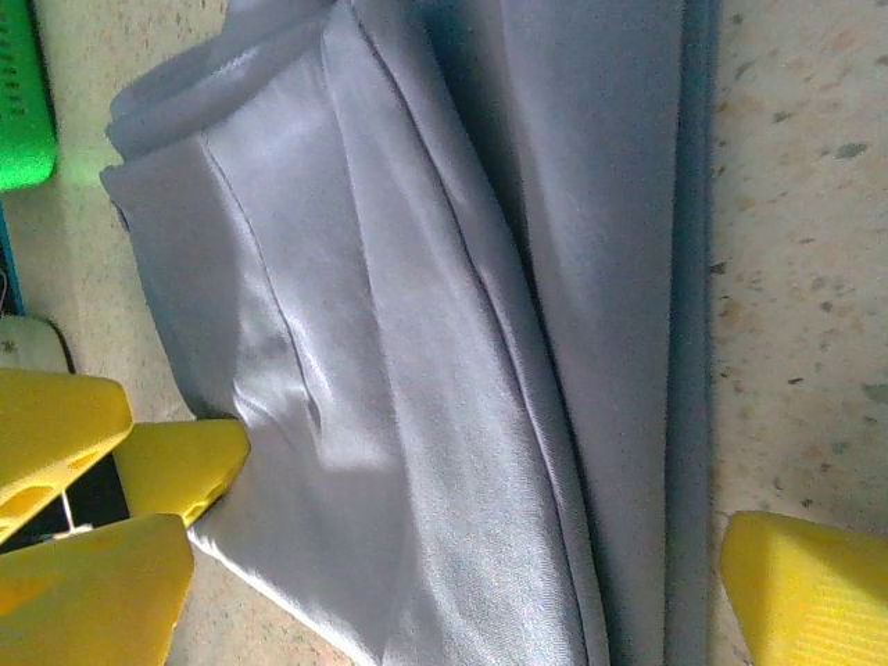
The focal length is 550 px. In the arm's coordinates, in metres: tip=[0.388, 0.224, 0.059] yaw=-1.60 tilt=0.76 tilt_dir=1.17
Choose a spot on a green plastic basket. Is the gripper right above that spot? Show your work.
Green plastic basket: at (25, 121)
Spot straight below the gripper: (516, 499)
Error right in the image ≈ -0.364 m
Error up in the image ≈ 0.117 m
Image right, in the arm's axes = (cos(yaw), sin(yaw)) = (cos(-1.60), sin(-1.60)) = (-0.029, -1.000)
Image up, in the arm's axes = (-sin(yaw), cos(yaw)) = (1.000, -0.029)
Move = error right × image right + error up × image up = -0.364 × (-0.029, -1.000) + 0.117 × (1.000, -0.029) = (0.128, 0.361) m
Goal = tip + move = (0.388, 0.224) + (0.128, 0.361) = (0.516, 0.585) m
Distance to move = √(0.128² + 0.361²) = 0.383 m
Lined up (within 0.02 m)? 0.383 ≥ 0.02, so no
